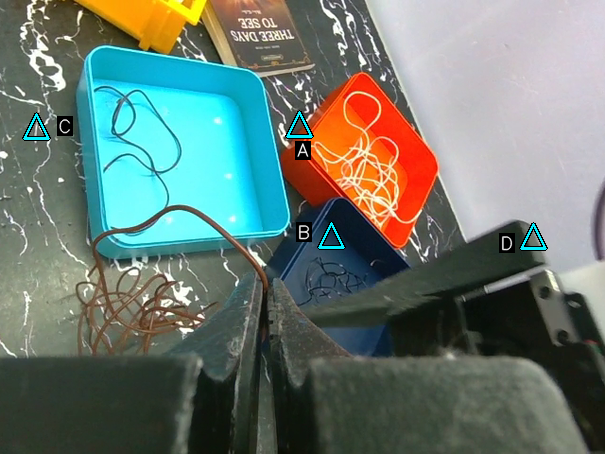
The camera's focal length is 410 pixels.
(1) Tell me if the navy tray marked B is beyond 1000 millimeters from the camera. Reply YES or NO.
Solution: NO.
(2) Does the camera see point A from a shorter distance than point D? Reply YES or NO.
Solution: NO.
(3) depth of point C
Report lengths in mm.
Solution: Roughly 350 millimeters.
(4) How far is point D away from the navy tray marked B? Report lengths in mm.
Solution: Roughly 342 millimeters.
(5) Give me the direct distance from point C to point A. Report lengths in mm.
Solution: Roughly 309 millimeters.
